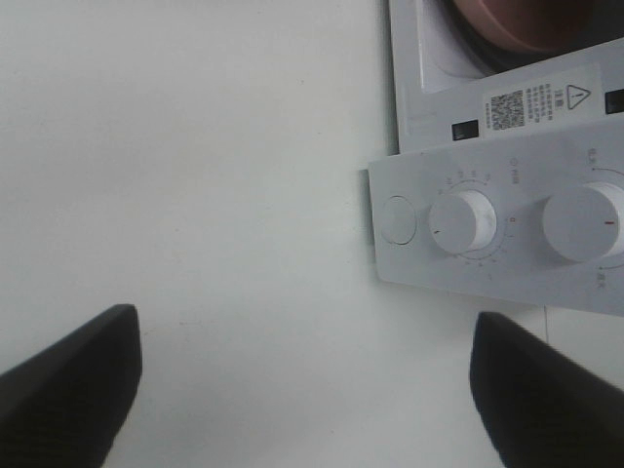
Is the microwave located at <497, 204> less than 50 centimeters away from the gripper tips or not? Yes
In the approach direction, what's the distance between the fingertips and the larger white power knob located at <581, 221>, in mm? 116 millimeters
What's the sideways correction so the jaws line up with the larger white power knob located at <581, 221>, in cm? 12.3 centimeters to the right
